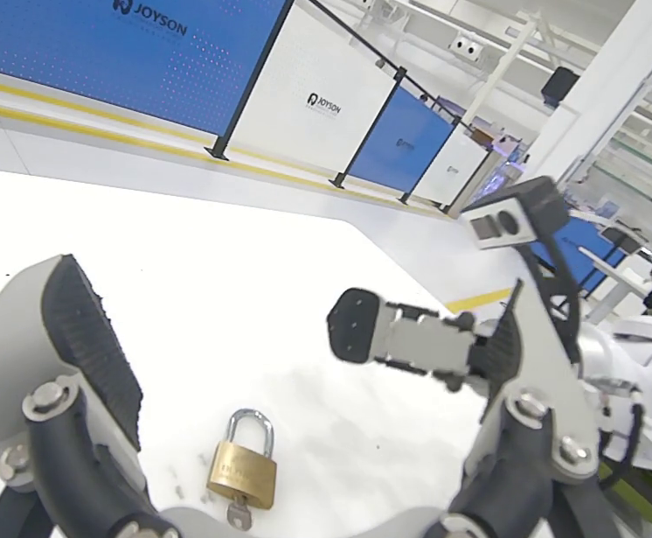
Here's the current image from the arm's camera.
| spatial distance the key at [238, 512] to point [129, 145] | 2.23 m. |
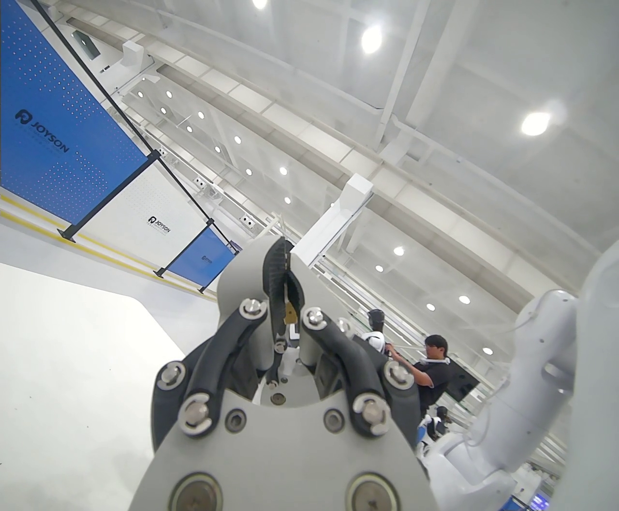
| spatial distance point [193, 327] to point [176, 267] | 1.32 m. |
